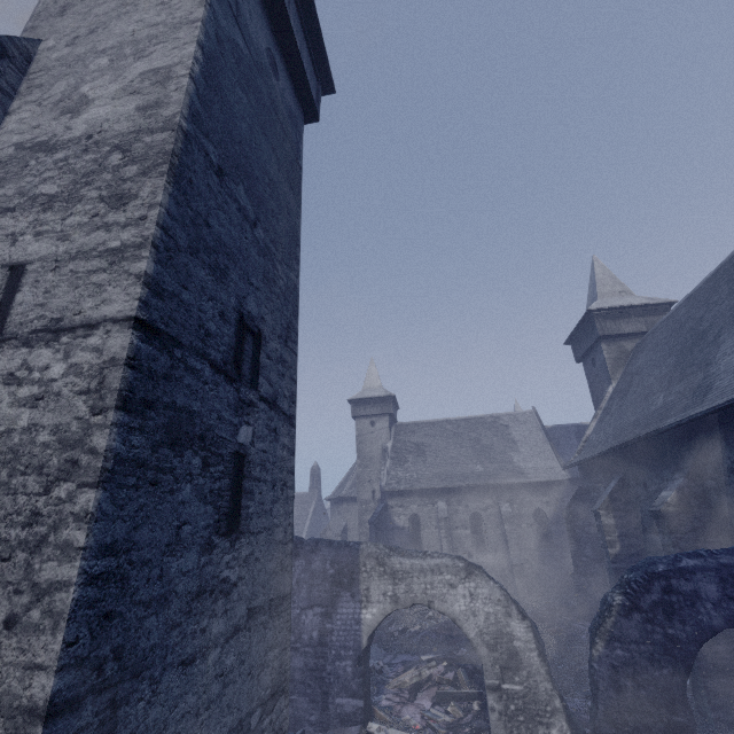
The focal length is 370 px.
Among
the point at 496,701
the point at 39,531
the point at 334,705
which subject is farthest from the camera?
the point at 334,705

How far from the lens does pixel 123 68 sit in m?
4.34

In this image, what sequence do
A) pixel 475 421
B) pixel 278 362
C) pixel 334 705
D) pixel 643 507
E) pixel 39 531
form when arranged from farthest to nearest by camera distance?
pixel 475 421, pixel 643 507, pixel 334 705, pixel 278 362, pixel 39 531

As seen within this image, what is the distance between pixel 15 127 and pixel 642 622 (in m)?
12.5

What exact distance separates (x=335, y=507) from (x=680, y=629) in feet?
105

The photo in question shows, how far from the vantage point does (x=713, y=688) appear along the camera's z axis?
28.0ft

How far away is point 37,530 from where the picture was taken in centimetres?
235

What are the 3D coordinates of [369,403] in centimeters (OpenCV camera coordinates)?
(26, 330, 3353)

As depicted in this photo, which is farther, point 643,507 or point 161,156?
point 643,507

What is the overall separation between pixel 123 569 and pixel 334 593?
8.68 metres

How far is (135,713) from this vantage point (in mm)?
2473

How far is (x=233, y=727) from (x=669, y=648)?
7.83 metres

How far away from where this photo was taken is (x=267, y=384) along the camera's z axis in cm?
504

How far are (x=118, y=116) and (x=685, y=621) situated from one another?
11774mm

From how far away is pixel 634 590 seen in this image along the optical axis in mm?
7207

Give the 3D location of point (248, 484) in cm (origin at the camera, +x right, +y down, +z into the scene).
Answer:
(-137, 136, 423)

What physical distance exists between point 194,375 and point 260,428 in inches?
55.8

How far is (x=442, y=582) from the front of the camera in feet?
30.1

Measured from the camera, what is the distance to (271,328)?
5.36m

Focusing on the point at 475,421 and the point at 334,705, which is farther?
the point at 475,421

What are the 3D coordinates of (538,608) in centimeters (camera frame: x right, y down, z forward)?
(877, 1235, 1878)

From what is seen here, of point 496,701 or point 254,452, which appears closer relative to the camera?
point 254,452

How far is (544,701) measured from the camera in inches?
307
